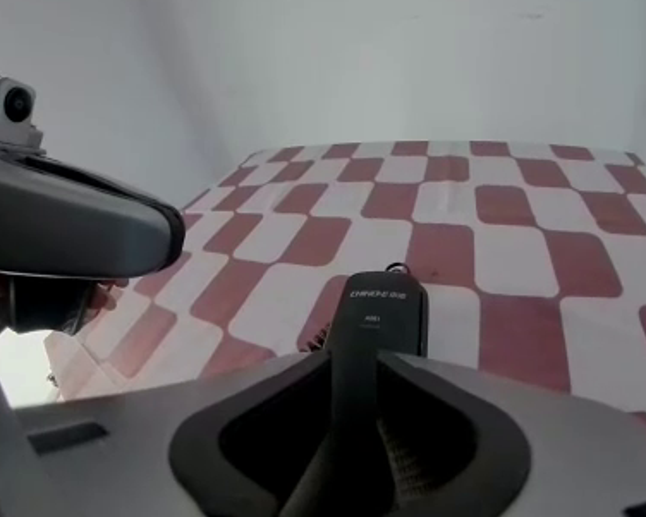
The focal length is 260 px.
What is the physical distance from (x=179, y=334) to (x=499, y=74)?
1.075 metres

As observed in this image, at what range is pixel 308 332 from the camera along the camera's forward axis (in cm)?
21.5

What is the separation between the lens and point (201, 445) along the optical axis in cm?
5.0

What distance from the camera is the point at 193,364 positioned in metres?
0.220

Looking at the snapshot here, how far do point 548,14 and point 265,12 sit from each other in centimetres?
102.2

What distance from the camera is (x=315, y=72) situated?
2.877 feet

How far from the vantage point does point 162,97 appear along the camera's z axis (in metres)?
1.132

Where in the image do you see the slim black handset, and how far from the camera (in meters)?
(378,306), 0.148 meters

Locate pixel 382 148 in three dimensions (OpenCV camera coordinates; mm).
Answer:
(108, -203, 442)

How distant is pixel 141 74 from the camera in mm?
997

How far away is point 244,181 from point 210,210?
9.7 centimetres

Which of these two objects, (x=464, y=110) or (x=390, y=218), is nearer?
(x=390, y=218)

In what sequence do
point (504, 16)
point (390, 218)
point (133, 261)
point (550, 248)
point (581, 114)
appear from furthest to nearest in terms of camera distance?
point (581, 114) > point (504, 16) > point (390, 218) > point (550, 248) > point (133, 261)

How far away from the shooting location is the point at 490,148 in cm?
35.1

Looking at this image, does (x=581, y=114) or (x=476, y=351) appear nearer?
(x=476, y=351)

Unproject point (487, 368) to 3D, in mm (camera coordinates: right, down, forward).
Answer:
(108, 78, 152)

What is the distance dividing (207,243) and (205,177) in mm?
1354

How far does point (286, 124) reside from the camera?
3.612 ft
